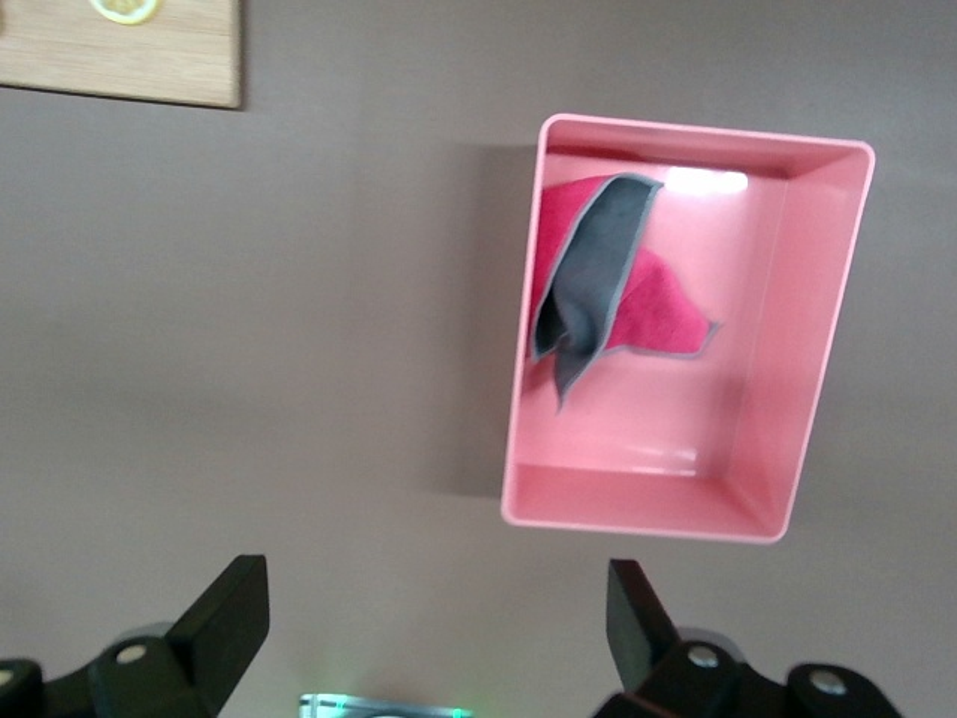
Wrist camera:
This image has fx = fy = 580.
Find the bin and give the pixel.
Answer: column 658, row 516
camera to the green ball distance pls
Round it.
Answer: I don't see the green ball anywhere in the frame.
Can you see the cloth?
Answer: yes
